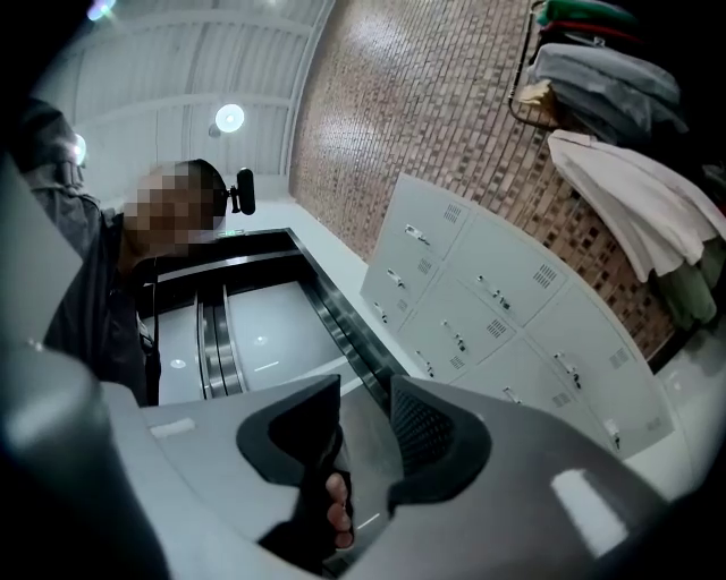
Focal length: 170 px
Point to any lockers.

[499, 317]

At what distance from the camera does the spot at pixel [469, 239] appear in inches? Roughly is fine.

25

